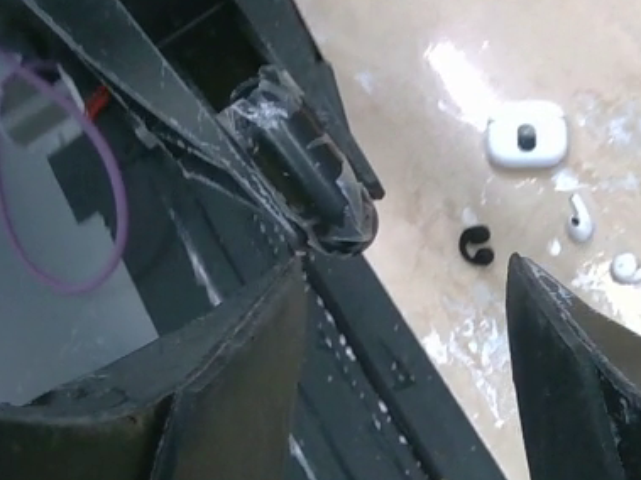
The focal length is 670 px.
Is pixel <376, 70> more in the foreground than pixel <252, 173>? Reply YES or NO.
NO
i need the depth for pixel <602, 193>
Use meters. Round it.
Estimated at 0.42 m.
What is the depth value of pixel <60, 360>? Use meters. Round it.
About 0.50 m.
What's the depth to pixel <195, 63>? Use meters. Round it.
It's 0.25 m away.
Compute the norm of the vector from pixel <195, 63> to pixel <376, 70>. Use meters. Round it.
Around 0.25 m.
Along the viewing direction, how far away is pixel <349, 178>? Use meters. Round it.
About 0.21 m.
Give the depth of pixel <569, 114> relative to the camera. Use meters. Round it.
Depth: 0.43 m.
